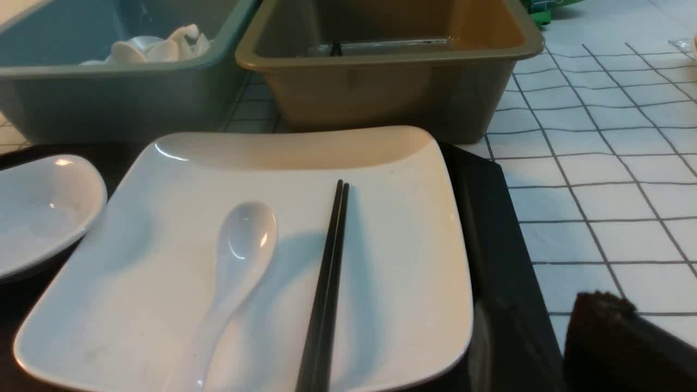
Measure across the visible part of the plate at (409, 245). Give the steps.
Physical size: about 24.5 cm
Edge pixels: (64, 268), (466, 257)
Size in the image = sqrt((466 - 64)^2 + (268 - 257)^2) = 402 px
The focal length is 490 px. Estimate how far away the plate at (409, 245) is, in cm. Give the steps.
Distance = focal length * physical size / size in the image = 490 * 24.5 / 402 = 29.9 cm
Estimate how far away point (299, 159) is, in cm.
39.9
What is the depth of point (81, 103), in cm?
39.1
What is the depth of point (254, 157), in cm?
40.1
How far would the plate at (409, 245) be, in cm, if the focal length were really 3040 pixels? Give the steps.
Distance = focal length * physical size / size in the image = 3040 * 24.5 / 402 = 185.3 cm
